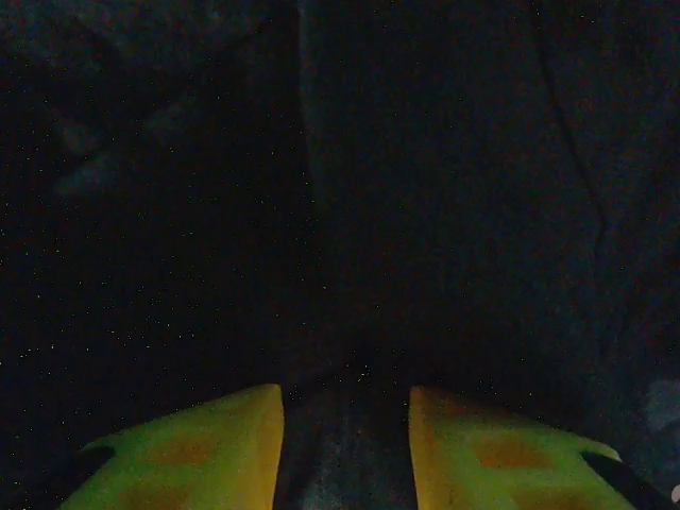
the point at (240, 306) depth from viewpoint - 0.083 m
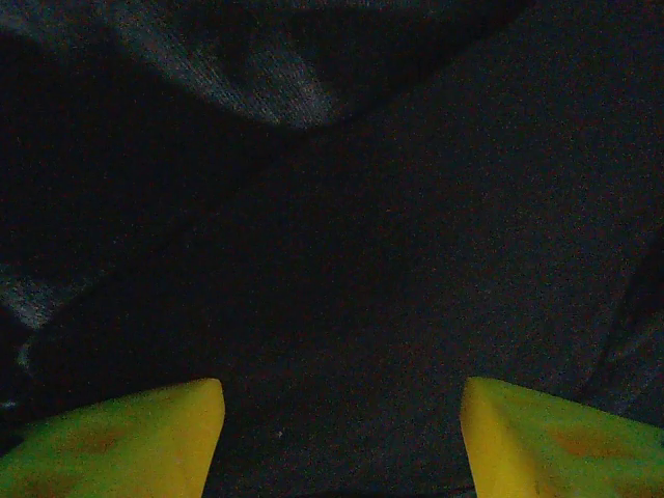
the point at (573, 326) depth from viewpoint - 0.147 m
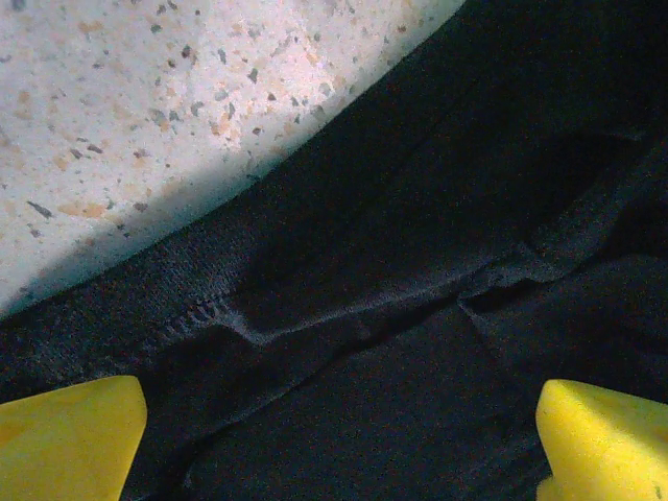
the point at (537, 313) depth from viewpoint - 0.132 m
